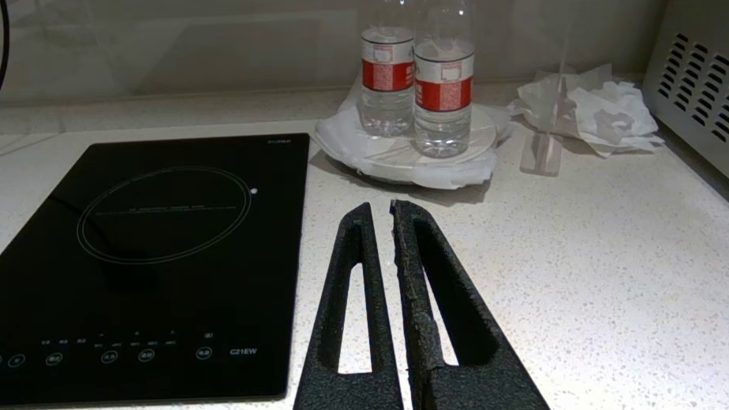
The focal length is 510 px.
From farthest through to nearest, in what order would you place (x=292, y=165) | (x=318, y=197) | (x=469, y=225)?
(x=292, y=165) > (x=318, y=197) > (x=469, y=225)

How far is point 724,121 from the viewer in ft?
1.871

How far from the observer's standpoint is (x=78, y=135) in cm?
74.8

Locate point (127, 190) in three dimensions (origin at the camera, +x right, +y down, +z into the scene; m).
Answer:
(-0.287, -0.017, 0.608)

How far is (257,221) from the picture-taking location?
1.811 ft

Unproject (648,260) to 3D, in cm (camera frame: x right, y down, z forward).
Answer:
(27.1, 5.4, 49.2)

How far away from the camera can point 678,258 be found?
493mm

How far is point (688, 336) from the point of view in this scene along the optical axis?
41.4 cm

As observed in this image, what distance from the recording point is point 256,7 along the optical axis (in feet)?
2.281

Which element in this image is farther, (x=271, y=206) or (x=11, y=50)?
(x=11, y=50)

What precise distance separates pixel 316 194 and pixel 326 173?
0.046 metres

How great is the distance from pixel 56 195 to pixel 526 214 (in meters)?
0.553

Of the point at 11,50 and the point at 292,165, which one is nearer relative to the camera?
the point at 292,165

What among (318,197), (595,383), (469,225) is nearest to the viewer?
(595,383)

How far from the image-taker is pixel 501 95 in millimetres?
765

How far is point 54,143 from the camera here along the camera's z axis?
2.384 feet

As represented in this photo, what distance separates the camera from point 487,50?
29.18 inches

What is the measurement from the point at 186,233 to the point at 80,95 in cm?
37.1

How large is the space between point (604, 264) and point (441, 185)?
0.178 meters

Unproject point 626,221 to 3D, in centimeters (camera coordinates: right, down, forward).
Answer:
(27.6, 1.8, 54.6)

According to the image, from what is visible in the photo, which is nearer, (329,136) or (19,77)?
(329,136)

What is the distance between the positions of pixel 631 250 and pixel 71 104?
0.769 m

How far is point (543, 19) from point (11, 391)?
2.416ft
